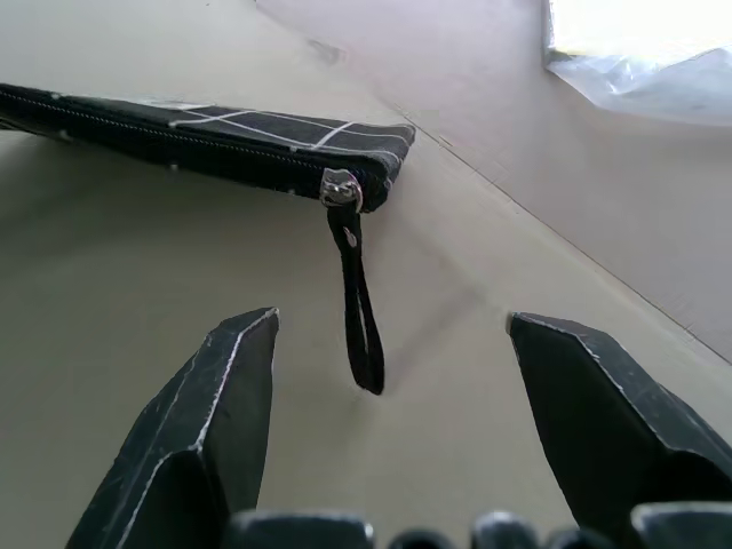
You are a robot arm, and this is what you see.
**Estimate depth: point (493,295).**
6.6 inches.

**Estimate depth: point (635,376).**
2.6 inches.

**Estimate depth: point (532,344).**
3.5 inches.

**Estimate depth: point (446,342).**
5.9 inches.

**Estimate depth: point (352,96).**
10.0 inches.

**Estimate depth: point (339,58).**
10.9 inches.

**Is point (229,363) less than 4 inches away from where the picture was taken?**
Yep

